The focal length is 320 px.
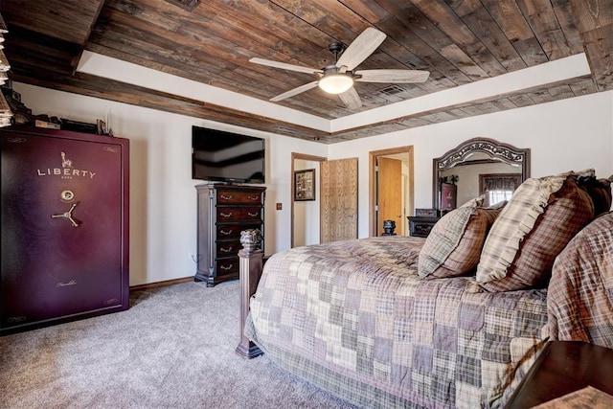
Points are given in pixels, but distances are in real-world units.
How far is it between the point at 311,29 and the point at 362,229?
3610mm

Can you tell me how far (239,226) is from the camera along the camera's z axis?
4.22m

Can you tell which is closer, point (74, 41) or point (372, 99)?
point (74, 41)

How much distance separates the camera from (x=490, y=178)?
424 cm

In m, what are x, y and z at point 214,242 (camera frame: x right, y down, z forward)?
(-1.14, 0.47, 3.97)

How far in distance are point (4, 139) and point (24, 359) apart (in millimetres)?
1638

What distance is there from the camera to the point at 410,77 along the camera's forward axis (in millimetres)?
2820

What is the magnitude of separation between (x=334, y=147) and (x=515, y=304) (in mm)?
5198

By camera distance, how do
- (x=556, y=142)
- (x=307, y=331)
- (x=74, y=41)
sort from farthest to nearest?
(x=556, y=142), (x=74, y=41), (x=307, y=331)

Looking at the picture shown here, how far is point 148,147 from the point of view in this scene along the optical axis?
12.9 ft

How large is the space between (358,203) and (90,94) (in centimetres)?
410

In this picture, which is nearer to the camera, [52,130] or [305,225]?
[52,130]

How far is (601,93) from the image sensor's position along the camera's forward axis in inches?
135

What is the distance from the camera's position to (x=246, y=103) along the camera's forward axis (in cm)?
432

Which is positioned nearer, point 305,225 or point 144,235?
point 144,235

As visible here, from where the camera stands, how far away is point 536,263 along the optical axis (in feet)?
3.94

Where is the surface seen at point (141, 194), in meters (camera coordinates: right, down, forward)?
(-2.00, -0.12, 3.88)

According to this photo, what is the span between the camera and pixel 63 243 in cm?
276

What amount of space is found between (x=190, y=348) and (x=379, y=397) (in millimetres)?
1422

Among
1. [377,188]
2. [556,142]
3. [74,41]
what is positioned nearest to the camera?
[74,41]

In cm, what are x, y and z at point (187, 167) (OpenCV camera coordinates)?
(-158, -49, 426)

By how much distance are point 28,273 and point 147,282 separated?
139cm

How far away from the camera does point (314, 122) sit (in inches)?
207
